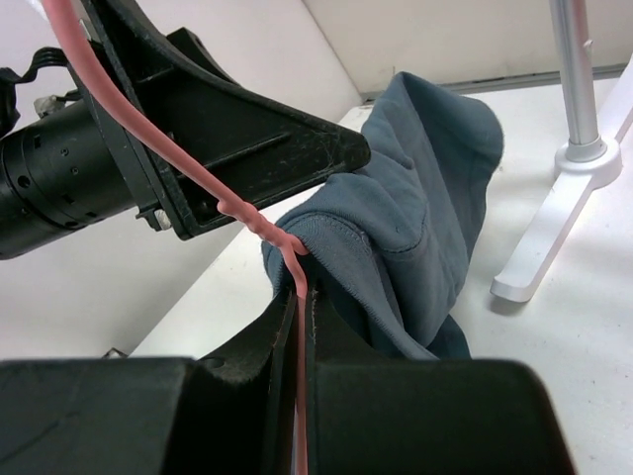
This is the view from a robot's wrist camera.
Input: What depth does the camera see the spot at (x=131, y=66) at, in centimeters? Roughly is fine.
Output: 15
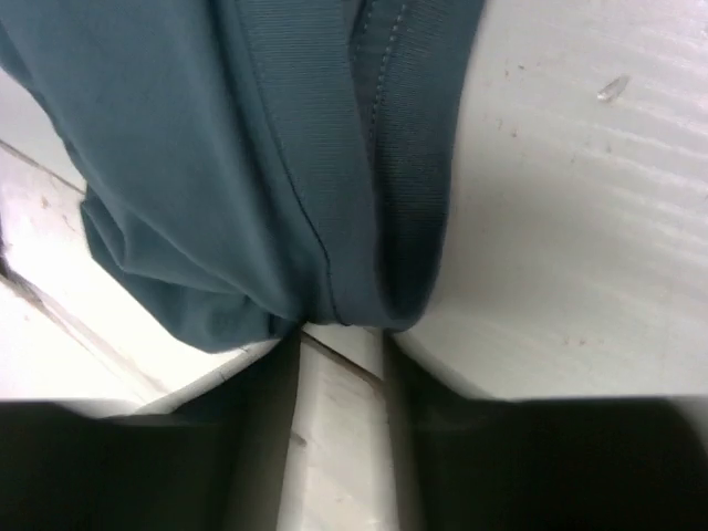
Input: What depth does the camera see the spot at (x=304, y=487) at, in centimeters? Roughly is fine.
Output: 21
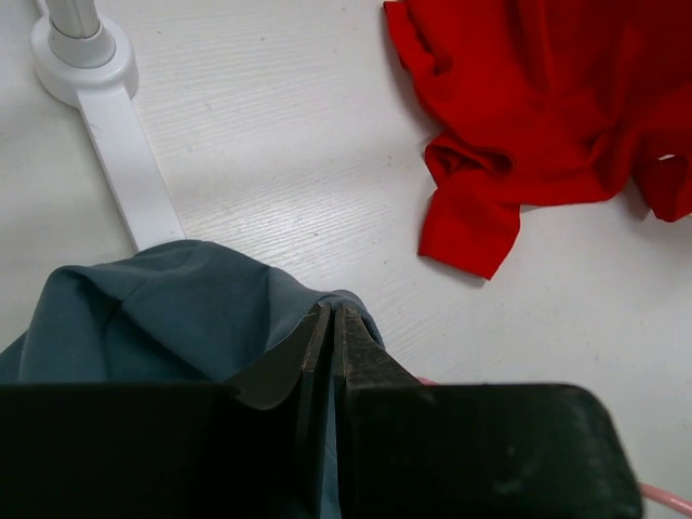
Input: What depth does the camera see the spot at (x=350, y=248) at, in centimeters? Roughly is fine.
Output: 32
